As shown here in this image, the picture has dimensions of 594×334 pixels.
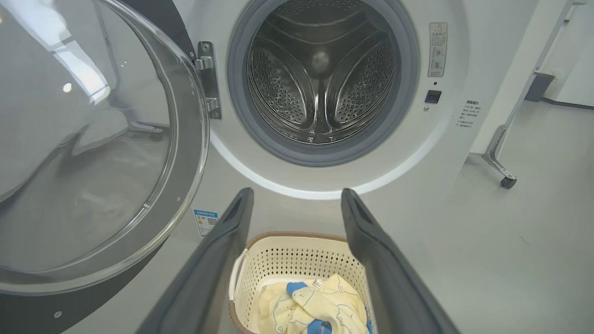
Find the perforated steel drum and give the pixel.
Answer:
[320,78]

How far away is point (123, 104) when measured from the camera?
0.872ft

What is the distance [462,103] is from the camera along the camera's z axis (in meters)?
0.369

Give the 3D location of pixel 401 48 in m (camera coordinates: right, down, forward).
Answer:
(0.162, -0.184, 0.348)

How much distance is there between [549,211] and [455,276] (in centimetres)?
63.2

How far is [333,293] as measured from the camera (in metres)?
0.469

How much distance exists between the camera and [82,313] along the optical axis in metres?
0.272

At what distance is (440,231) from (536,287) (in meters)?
0.270

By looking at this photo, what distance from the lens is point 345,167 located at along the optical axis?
487 millimetres

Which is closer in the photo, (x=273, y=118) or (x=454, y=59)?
(x=454, y=59)

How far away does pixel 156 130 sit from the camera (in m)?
0.308

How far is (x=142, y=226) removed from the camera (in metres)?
0.294

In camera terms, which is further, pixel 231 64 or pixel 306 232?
pixel 306 232

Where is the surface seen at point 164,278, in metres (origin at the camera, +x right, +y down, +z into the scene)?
(-0.331, 0.279, 0.568)

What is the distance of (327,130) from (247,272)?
1.147ft

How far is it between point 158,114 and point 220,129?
0.165 metres

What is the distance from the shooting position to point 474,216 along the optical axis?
32.79 inches

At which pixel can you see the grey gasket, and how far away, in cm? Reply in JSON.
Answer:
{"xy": [239, 92], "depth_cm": 41.8}

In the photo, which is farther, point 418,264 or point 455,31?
point 418,264
